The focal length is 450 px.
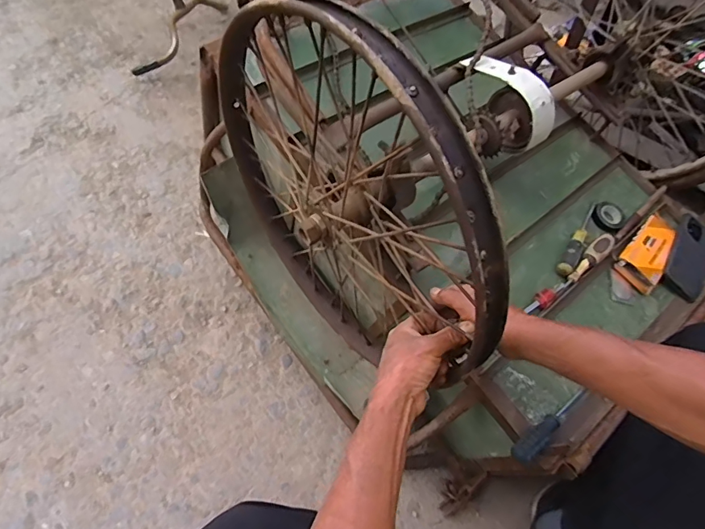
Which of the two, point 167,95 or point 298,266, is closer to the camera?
point 298,266

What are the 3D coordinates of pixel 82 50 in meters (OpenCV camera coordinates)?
(-0.980, -0.777, 1.642)

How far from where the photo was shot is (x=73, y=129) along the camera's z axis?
1.415 m

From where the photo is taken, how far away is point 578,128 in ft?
3.178

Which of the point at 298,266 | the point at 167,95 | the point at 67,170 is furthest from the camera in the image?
the point at 167,95

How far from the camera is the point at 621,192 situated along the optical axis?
0.932 meters

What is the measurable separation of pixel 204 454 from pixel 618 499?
2.328ft

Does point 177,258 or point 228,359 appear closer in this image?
point 228,359

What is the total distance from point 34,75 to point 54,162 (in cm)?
46.5

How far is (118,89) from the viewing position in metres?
1.522

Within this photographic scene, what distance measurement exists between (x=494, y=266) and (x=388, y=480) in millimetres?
229

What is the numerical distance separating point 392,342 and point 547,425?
0.312 m

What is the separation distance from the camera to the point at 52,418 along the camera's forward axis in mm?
919

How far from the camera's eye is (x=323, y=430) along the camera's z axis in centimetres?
92.9

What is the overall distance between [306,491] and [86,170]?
108.4 centimetres

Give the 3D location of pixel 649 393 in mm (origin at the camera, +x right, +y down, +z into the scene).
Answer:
(285, 124, 434)

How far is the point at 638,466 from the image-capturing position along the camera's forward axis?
62.6 cm

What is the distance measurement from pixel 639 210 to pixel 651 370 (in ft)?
1.915

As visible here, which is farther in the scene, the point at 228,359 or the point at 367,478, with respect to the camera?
the point at 228,359

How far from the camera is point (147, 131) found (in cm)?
141.2

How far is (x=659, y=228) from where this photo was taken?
34.41 inches

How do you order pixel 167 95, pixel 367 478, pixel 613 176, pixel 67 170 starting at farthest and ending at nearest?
pixel 167 95
pixel 67 170
pixel 613 176
pixel 367 478

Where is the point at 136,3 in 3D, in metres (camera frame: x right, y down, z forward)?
(-0.887, -1.074, 1.859)
